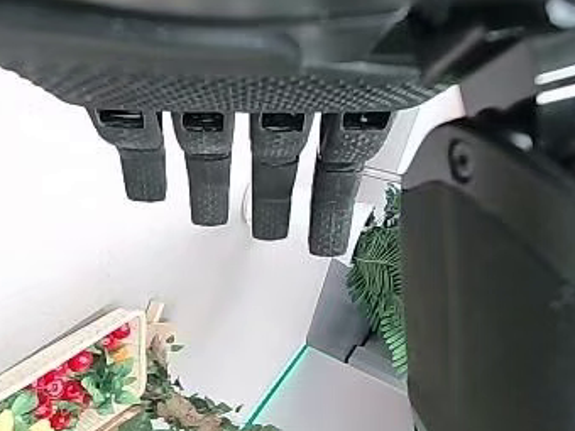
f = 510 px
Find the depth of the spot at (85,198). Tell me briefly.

1.095 m or so.

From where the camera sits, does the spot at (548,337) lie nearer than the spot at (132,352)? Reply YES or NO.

YES

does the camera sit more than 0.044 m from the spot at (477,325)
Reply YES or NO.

YES

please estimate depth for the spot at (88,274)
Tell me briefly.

1.197 m or so.

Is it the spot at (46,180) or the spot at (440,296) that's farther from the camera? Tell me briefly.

I'd go with the spot at (46,180).

